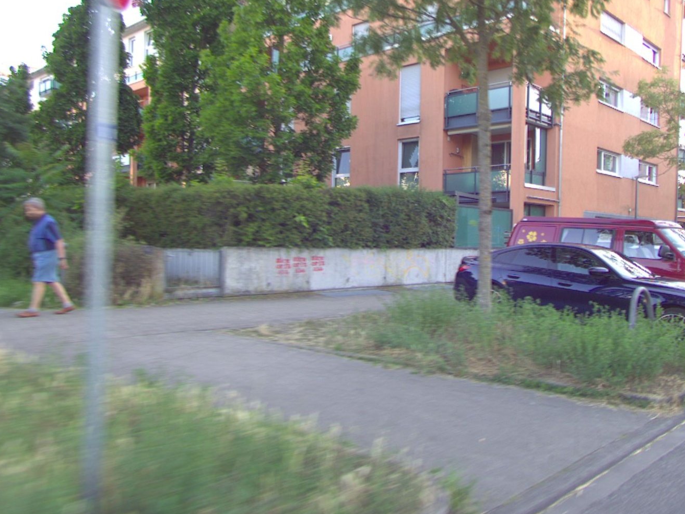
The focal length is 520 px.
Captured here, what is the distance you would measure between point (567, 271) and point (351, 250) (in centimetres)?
568

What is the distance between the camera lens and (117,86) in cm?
234

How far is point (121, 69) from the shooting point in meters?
2.35

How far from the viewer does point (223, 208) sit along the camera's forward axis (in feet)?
35.3

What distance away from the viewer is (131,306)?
29.4 ft

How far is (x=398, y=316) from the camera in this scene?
723 cm

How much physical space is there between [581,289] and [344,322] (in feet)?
12.1

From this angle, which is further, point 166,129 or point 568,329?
point 166,129

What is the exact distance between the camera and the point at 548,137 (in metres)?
19.2

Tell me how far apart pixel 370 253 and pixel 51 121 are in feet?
64.6

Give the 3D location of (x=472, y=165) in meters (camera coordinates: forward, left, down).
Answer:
(20.44, -5.16, -3.48)

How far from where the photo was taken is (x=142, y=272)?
945cm

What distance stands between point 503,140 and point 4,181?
55.4 feet

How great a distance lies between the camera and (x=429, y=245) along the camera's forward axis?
48.0 ft

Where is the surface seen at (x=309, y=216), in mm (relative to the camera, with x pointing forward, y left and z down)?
(11646, 749, -882)

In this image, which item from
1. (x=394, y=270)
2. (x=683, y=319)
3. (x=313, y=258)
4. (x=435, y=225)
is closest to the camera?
(x=683, y=319)

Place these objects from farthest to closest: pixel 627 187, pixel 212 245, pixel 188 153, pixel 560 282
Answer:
pixel 627 187 > pixel 188 153 > pixel 212 245 > pixel 560 282

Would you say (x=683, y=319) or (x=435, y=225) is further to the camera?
(x=435, y=225)

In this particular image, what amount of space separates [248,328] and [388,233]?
670 centimetres

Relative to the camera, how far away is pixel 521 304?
7622mm

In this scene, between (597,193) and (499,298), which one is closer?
(499,298)

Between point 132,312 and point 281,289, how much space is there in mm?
3758

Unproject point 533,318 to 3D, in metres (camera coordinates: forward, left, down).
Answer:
(6.05, -2.23, 0.70)
